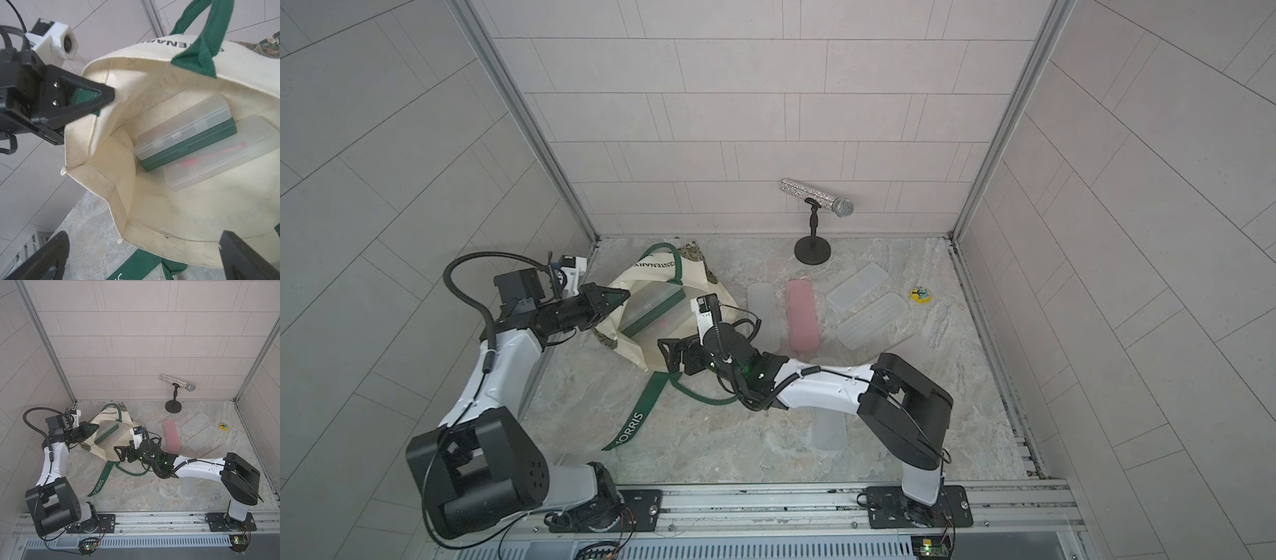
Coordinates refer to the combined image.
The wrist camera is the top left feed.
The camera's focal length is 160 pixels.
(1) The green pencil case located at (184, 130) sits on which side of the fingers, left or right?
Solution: right
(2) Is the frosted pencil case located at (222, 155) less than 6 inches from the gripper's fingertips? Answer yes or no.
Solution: no
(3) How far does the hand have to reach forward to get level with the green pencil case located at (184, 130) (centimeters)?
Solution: 21
